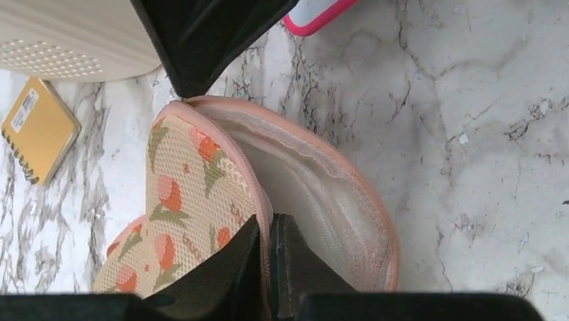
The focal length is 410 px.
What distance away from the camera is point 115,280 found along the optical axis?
11.99 inches

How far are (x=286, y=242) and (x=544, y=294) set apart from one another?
0.183 meters

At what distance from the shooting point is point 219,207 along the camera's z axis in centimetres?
17.5

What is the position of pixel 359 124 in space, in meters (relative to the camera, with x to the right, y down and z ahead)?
(0.051, -0.024, 0.279)

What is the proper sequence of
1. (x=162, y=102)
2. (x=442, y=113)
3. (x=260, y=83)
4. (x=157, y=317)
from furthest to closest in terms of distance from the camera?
(x=162, y=102), (x=260, y=83), (x=442, y=113), (x=157, y=317)

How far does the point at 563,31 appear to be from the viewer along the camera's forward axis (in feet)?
0.748

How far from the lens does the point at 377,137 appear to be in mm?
272

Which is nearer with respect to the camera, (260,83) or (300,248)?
(300,248)

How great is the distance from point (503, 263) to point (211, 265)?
0.198 m

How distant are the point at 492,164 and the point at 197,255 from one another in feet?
0.570

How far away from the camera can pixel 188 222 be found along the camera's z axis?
20.2cm

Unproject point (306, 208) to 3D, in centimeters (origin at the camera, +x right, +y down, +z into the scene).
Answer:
(0.9, 1.9, 16.1)

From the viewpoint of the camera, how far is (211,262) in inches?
3.78

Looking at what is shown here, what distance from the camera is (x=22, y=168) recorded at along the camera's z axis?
0.443 metres

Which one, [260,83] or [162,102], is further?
[162,102]

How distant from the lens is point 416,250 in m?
0.251

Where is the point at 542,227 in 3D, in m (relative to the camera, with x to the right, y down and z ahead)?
(0.142, 0.037, 0.221)

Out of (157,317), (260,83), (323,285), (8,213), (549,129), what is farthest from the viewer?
(8,213)

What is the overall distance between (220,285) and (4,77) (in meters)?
0.551

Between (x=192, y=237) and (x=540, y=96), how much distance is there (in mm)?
205

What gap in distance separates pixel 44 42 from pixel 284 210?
240 millimetres

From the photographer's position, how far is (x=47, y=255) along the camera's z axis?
1.393 ft

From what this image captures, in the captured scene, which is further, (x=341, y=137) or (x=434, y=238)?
(x=341, y=137)
